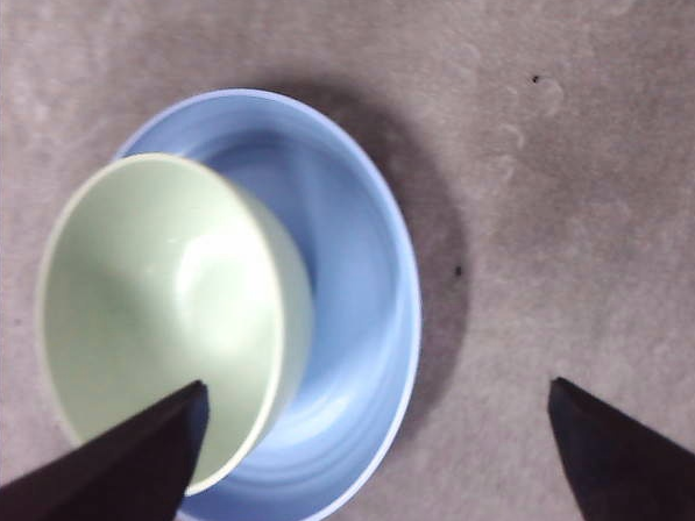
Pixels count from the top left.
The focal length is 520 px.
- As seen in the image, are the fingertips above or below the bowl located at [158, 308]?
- The fingertips appear below the bowl located at [158, 308] in the image.
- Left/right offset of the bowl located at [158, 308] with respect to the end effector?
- Roughly 11.5 cm left for the bowl located at [158, 308].
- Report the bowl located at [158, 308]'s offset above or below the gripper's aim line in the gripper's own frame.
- The gripper's vertical error to the bowl located at [158, 308], expressed in its own frame, is 4.7 cm down.
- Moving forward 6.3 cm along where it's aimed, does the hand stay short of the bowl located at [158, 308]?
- Yes.
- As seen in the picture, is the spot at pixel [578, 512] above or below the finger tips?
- In the picture, the spot at pixel [578, 512] is below the finger tips.
